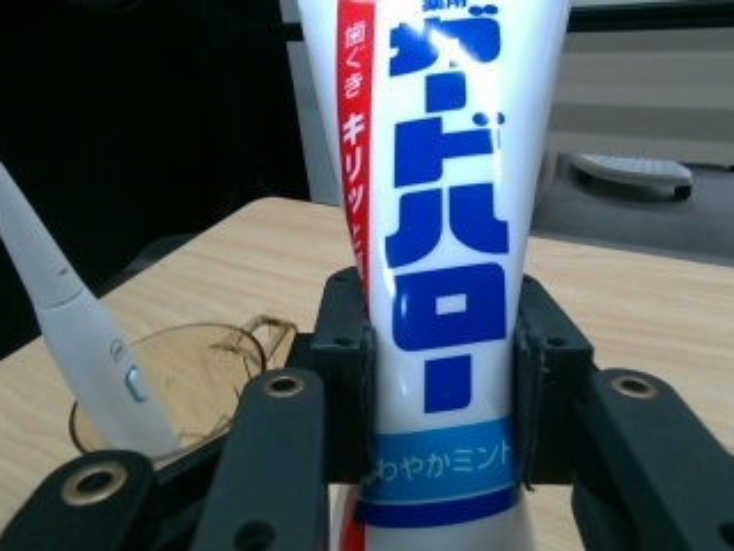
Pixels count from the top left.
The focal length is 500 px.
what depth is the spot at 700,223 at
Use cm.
Roughly 140.1 centimetres.
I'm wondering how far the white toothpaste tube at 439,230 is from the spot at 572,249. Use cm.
Roughly 38.4 centimetres.
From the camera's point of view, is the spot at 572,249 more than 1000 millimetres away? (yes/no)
No.
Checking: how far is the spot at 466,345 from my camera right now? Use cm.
Roughly 8.1 centimetres.
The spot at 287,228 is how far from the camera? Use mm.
Roughly 529 millimetres.
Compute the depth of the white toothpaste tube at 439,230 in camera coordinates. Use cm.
Roughly 8.2 centimetres.
